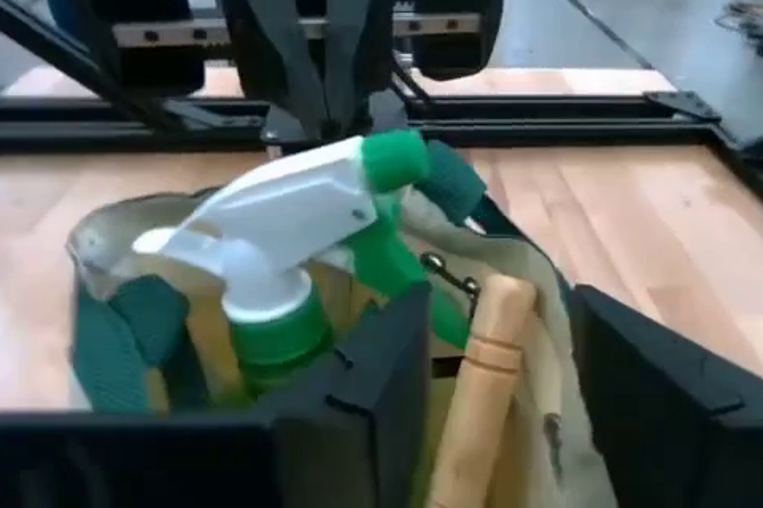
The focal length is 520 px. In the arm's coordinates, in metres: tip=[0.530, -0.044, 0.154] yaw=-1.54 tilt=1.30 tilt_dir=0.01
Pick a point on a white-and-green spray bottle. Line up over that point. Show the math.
White-and-green spray bottle: pixel (294, 215)
Going straight down, the gripper lands at: (487, 456)
Gap right in the image ~ -0.055 m
Gap up in the image ~ 0.036 m
Image right, in the arm's axes = (cos(yaw), sin(yaw)) = (cos(-1.54), sin(-1.54)) = (0.031, -1.000)
Image up, in the arm's axes = (-sin(yaw), cos(yaw)) = (1.000, 0.031)
Move = gap right * image right + gap up * image up = -0.055 * (0.031, -1.000) + 0.036 * (1.000, 0.031) = (0.034, 0.056) m
New position = tip + move = (0.530, -0.044) + (0.034, 0.056) = (0.564, 0.012) m
Length of the move = sqrt(0.034**2 + 0.056**2) = 0.066 m
Lined up before the move (within 0.02 m)? 0.066 >= 0.02, so no
